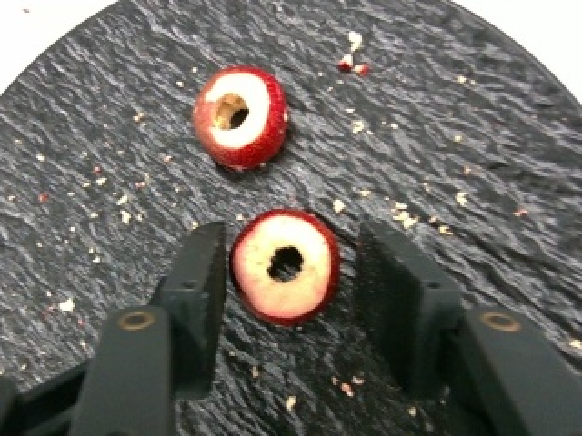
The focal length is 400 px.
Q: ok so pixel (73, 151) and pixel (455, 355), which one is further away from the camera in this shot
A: Pixel (73, 151).
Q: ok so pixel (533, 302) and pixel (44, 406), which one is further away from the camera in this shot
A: Pixel (533, 302).
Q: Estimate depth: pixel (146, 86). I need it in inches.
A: 5.1 inches.
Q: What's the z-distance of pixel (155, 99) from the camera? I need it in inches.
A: 5.1 inches.
